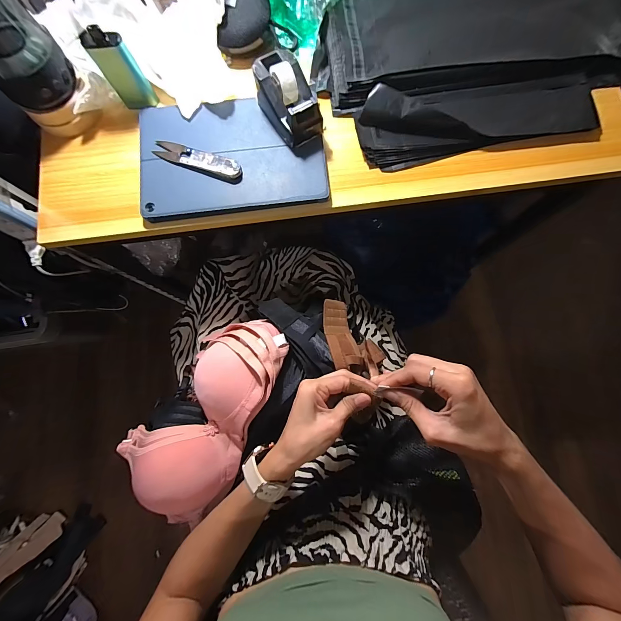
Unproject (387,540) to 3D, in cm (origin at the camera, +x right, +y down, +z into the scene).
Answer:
(8.9, 26.4, 33.9)

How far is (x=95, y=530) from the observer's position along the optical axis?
0.89 metres

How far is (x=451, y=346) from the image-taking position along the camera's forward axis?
1069 millimetres

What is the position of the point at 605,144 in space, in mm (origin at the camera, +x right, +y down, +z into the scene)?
(386, -217, 386)

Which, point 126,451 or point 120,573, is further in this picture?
point 120,573

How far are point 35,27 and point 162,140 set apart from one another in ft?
0.51

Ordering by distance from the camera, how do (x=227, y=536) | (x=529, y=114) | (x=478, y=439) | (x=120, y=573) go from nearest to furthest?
(x=478, y=439), (x=227, y=536), (x=529, y=114), (x=120, y=573)

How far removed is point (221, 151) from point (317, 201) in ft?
0.46

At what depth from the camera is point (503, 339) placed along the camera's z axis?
1.00 metres

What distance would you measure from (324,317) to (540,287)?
89.0 centimetres

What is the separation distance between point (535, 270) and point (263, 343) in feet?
3.18

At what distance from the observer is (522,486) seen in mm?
259

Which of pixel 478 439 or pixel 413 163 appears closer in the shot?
pixel 478 439

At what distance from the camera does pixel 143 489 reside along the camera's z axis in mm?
344

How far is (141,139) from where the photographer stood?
1.273ft

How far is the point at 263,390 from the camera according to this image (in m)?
0.35

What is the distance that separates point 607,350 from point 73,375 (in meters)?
1.82

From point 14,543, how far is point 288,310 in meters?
1.08

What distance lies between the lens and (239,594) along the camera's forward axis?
1.014 ft

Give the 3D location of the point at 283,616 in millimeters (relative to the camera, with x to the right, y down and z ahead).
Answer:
(-21, 241, 232)

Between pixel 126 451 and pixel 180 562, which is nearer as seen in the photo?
pixel 180 562

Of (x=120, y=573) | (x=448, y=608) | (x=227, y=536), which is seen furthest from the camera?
(x=120, y=573)

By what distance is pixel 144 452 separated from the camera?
1.142 feet
